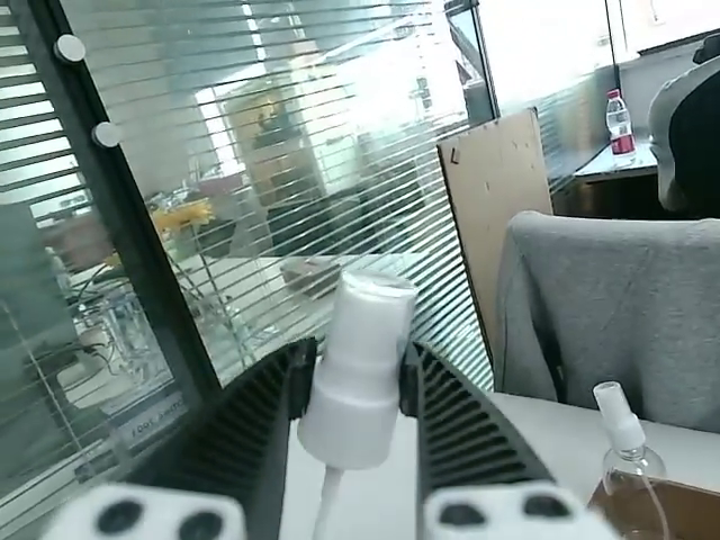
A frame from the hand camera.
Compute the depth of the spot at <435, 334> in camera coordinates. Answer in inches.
46.6 inches.

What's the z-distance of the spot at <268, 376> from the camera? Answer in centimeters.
11.1 centimeters.

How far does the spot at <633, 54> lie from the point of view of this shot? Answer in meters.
1.749 meters.

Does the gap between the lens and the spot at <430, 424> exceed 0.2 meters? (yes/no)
No.

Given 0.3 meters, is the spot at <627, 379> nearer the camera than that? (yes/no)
No.

